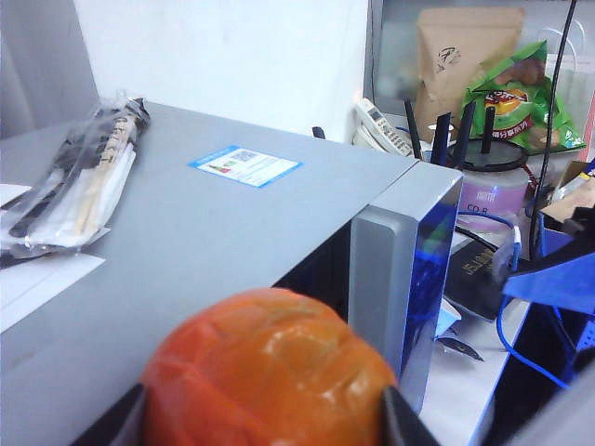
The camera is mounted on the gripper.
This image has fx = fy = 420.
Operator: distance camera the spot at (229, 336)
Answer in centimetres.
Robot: The spot at (229, 336) sits about 10.2 cm away.
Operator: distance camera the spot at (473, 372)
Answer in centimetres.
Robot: The spot at (473, 372) sits about 45.9 cm away.
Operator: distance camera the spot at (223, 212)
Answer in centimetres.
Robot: The spot at (223, 212) sits about 22.5 cm away.
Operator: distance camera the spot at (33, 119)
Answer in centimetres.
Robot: The spot at (33, 119) sits about 58.9 cm away.
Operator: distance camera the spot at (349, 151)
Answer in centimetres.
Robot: The spot at (349, 151) sits about 29.9 cm away.
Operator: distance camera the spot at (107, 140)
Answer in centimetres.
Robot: The spot at (107, 140) sits about 28.2 cm away.
